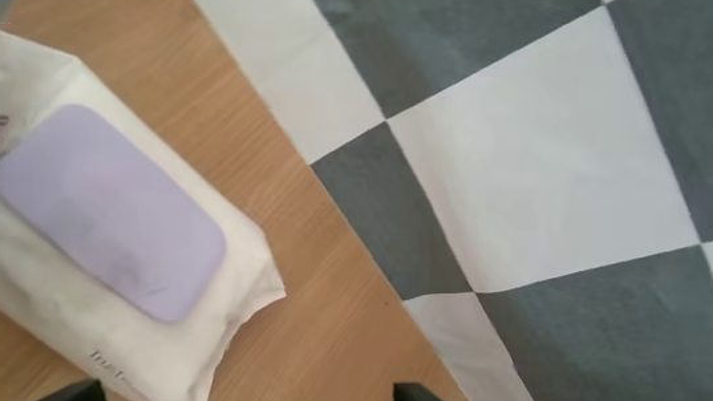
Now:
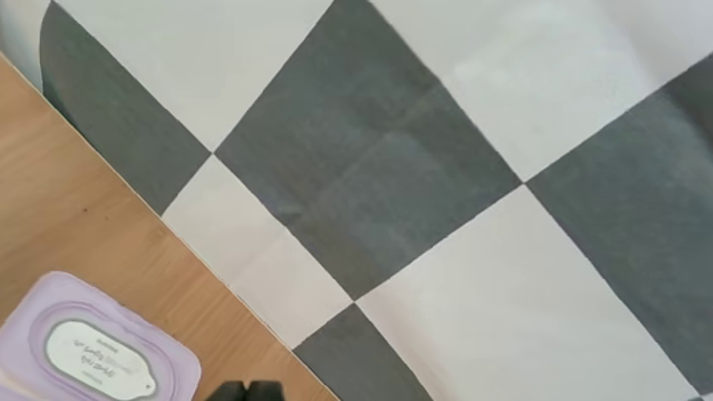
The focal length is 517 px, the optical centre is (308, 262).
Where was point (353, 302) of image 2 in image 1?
[385, 120]
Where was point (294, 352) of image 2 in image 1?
[311, 167]
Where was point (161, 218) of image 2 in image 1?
out of view
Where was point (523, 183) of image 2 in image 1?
[604, 4]
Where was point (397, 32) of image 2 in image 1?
out of view
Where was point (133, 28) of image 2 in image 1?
out of view
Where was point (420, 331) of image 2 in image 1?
[448, 156]
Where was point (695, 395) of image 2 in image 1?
[696, 242]
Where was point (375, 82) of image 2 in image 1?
out of view
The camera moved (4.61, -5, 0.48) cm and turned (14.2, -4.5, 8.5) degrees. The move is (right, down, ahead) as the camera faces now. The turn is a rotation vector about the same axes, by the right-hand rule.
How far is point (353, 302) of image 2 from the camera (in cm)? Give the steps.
Same point in image 1: (385, 120)
Lens distortion: small
Corrected for the turn = (385, 120) rotated by (-14.2, 4.5, -8.5) degrees = (411, 238)
Shift in y = 238 - 302 = -64 px
Pixels from centre = 238 - 262 = -24 px
Depth = (focal length * move down - pixels from centre * move ahead) / shift = (517 * (-5) - (-24) * 0.48) / (-64) = (-2585 - (-11.52)) / (-64) = -2573.48 / (-64) = 40.2 cm
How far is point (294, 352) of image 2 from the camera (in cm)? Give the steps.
Same point in image 1: (311, 167)
Lens distortion: small
Corrected for the turn = (311, 167) rotated by (-14.2, 4.5, -8.5) degrees = (347, 293)
Shift in y = 293 - 352 = -59 px
Pixels from centre = 293 - 262 = 31 px
Depth = (focal length * move down - pixels from centre * move ahead) / shift = (517 * (-5) - 31 * 0.48) / (-59) = (-2585 - 14.88) / (-59) = -2599.88 / (-59) = 44.1 cm
